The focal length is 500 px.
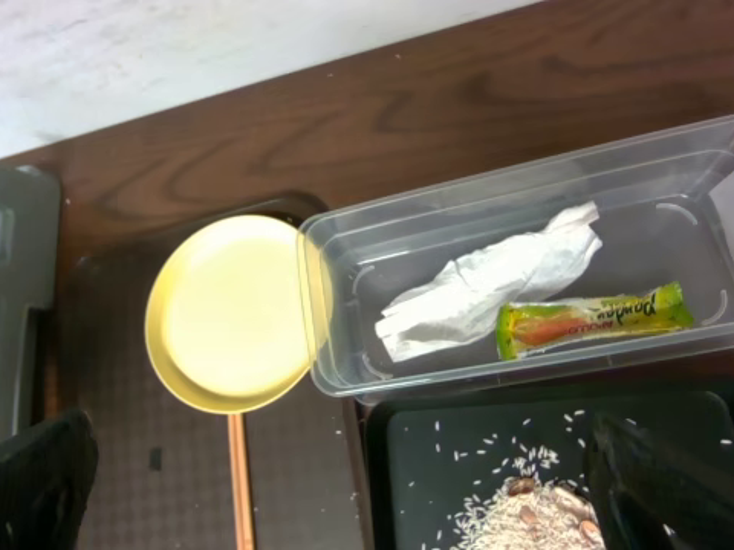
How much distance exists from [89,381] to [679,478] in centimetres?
52.7

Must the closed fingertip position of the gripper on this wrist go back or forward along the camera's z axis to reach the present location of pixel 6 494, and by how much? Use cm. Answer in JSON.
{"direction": "back", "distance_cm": 2.7}

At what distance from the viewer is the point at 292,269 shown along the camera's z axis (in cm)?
46.6

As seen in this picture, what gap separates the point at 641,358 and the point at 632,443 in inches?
13.39

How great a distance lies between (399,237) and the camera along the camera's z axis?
0.430 meters

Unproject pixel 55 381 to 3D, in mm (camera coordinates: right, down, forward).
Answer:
(-322, 110, 490)

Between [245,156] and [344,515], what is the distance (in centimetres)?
35.8

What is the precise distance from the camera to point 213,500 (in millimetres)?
423

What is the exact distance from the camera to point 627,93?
448 mm

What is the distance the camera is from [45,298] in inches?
20.08

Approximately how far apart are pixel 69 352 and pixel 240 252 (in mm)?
213

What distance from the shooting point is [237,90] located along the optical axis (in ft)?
1.786

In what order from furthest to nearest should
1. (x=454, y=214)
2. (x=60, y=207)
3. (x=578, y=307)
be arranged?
(x=60, y=207) → (x=454, y=214) → (x=578, y=307)

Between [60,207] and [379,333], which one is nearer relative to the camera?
[379,333]

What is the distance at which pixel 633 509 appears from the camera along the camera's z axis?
8.5 centimetres

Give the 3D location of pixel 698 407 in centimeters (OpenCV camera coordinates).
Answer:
(23.6, 9.4, 36.9)

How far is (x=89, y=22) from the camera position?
435 mm

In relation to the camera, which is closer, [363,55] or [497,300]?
[497,300]

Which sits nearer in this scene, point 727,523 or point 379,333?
point 727,523

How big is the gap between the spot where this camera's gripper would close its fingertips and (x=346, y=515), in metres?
0.341

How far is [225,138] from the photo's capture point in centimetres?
53.0

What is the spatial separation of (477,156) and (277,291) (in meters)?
0.223

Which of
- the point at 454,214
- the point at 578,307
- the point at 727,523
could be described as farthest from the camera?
the point at 454,214

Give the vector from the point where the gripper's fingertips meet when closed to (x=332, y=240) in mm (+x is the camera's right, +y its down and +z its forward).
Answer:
(-21, -62, 300)

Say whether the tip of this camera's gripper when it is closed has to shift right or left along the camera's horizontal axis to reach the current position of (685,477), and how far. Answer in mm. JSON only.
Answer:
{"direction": "right", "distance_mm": 52}

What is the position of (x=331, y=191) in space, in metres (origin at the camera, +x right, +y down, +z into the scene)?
(-0.036, -0.082, 0.484)

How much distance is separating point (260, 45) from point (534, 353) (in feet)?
1.282
